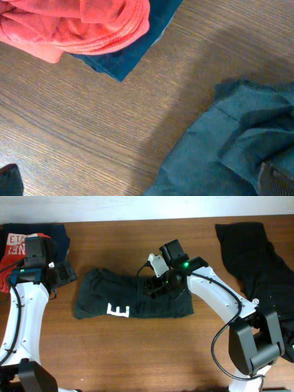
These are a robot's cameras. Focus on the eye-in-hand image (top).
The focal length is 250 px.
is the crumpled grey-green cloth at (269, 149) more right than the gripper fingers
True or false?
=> True
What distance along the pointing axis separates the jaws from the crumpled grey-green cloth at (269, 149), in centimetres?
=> 13.1
